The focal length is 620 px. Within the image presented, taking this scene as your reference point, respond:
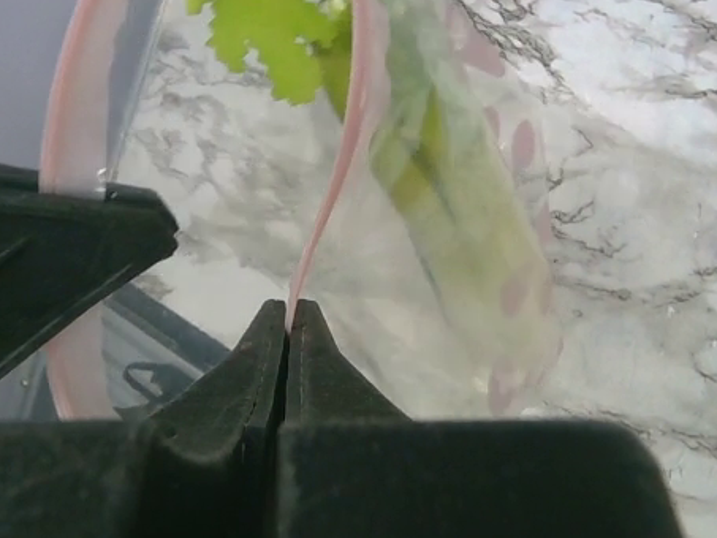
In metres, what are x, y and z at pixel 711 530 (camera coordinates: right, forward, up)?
(0.199, 0.369, -0.148)

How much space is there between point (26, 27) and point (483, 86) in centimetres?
39.7

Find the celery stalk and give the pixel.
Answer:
(434,160)

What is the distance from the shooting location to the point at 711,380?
36.8 centimetres

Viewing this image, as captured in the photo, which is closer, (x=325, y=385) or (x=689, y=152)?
(x=325, y=385)

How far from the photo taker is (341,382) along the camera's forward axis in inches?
3.73

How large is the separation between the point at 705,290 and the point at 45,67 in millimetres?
554

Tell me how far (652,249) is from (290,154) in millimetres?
272

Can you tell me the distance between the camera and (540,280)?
40.8 cm

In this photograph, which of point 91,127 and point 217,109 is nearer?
point 91,127

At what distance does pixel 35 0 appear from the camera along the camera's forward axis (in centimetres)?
51.0

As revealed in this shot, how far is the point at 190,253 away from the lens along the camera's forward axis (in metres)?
0.55

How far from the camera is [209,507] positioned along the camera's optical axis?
0.05m

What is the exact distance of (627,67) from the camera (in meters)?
0.38

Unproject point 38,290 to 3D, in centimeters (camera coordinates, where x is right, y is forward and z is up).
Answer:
(-8.1, 15.2, -0.6)

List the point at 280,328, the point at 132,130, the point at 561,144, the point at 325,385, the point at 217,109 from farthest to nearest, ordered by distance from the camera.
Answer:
the point at 132,130 > the point at 217,109 > the point at 561,144 > the point at 280,328 > the point at 325,385

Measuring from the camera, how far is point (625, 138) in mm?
385

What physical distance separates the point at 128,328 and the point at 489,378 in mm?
349
